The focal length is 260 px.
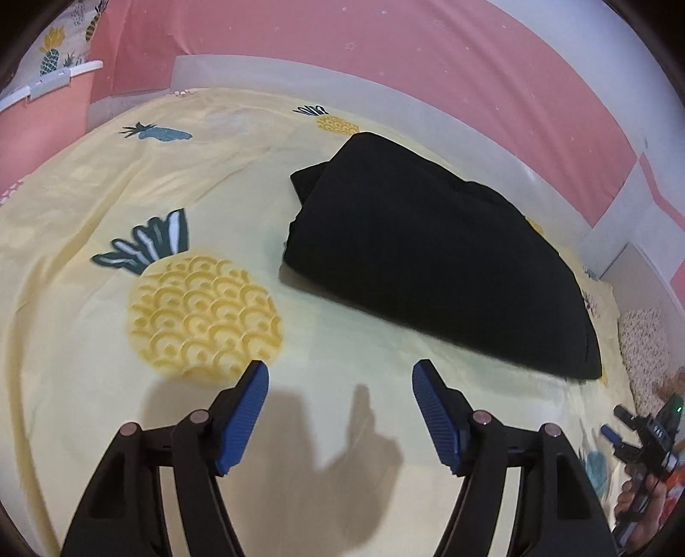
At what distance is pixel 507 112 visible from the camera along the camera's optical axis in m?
0.529

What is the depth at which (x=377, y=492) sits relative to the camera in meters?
0.125

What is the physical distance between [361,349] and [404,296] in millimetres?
53

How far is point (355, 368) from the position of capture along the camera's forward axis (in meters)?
0.182

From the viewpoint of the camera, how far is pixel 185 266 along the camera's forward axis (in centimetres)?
18.2

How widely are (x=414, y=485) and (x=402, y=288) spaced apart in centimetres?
14.9

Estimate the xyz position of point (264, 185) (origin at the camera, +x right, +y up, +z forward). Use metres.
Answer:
(-0.093, 0.137, 0.304)

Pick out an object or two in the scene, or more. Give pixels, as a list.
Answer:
- sheet [86,206]
- garment [437,257]

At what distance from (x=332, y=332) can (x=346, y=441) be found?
8.2cm

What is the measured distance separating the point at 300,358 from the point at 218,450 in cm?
11.1

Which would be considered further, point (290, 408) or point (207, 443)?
point (290, 408)

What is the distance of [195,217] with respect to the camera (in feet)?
0.730

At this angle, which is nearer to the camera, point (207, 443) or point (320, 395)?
point (207, 443)

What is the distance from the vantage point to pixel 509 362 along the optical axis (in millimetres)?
249

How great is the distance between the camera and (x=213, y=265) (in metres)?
0.194

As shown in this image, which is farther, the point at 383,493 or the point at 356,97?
the point at 356,97

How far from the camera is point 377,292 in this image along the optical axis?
0.202 metres

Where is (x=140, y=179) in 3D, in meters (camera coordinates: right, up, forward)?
(-0.239, 0.139, 0.229)
